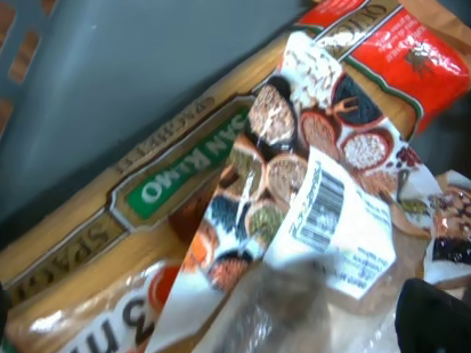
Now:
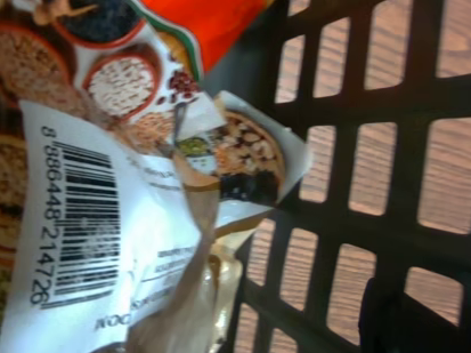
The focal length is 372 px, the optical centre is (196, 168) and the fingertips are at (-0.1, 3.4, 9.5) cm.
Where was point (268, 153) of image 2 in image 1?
out of view
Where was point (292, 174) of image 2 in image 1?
out of view
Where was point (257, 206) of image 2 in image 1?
[469, 267]
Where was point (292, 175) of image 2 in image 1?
out of view
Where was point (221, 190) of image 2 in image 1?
[435, 247]
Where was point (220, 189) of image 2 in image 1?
[433, 245]
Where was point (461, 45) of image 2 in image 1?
out of view
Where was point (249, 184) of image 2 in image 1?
[465, 249]
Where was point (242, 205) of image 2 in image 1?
[456, 266]
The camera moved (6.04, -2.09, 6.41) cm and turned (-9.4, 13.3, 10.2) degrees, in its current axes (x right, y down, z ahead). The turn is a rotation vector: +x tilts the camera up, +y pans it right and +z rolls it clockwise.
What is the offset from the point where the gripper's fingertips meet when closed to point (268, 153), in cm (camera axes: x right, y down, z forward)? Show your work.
In image 1: out of view, so can't triangulate
Depth by eye ≈ 12.9 cm
Right of the camera = (x - centre x) · depth / focal length = (268 - 196) · 12.9 / 372 = 2.5 cm
Down from the camera = (y - centre y) · depth / focal length = (153 - 168) · 12.9 / 372 = -0.5 cm
From the fingertips = (right, down, depth) - fingertips = (2.5, -0.5, 12.9) - (-0.1, 3.4, 9.5) = (2.6, -3.9, 3.4) cm
Between the fingers? no
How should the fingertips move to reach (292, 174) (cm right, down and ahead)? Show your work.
In image 1: out of view, so can't triangulate
Depth by eye ≈ 12.8 cm
Right of the camera = (x - centre x) · depth / focal length = (292 - 196) · 12.8 / 372 = 3.3 cm
Down from the camera = (y - centre y) · depth / focal length = (174 - 168) · 12.8 / 372 = 0.2 cm
From the fingertips = (right, down, depth) - fingertips = (3.3, 0.2, 12.8) - (-0.1, 3.4, 9.5) = (3.4, -3.2, 3.3) cm
Between the fingers? no
